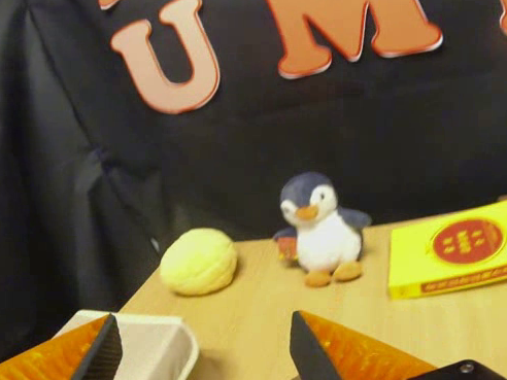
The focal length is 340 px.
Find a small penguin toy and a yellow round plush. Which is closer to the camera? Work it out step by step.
Small penguin toy: at (325, 231), depth ≈ 56.1 cm
Yellow round plush: at (197, 267), depth ≈ 63.2 cm
Depths: 56.1 < 63.2
Closer: small penguin toy
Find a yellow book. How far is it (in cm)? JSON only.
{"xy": [467, 248], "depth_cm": 41.2}
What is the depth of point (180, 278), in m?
0.638
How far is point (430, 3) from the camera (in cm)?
47.3
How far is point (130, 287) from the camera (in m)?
1.122
